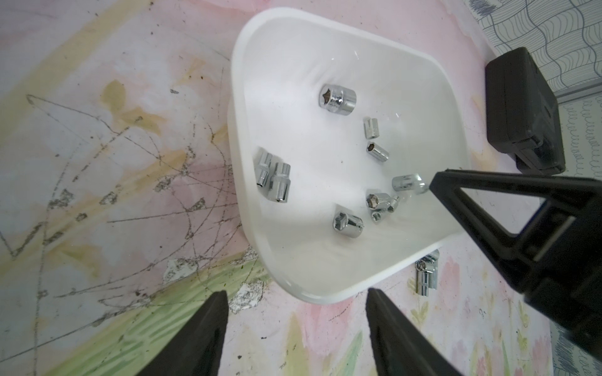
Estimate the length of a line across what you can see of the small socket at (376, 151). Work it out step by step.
Actual span ~ 2.9 cm
Edge pixels: (367, 145), (388, 159)
Span in the image = sqrt((388 - 367)**2 + (159 - 145)**2) = 25 px
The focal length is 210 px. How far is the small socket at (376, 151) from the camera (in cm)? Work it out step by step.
Depth = focal length * actual span / span in the image = 210 * 2.9 / 25 = 24.4 cm
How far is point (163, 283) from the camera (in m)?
0.136
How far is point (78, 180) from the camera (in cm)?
12.2
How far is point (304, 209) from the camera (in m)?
0.189
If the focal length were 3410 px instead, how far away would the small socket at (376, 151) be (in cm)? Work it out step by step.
Depth = focal length * actual span / span in the image = 3410 * 2.9 / 25 = 395.6 cm
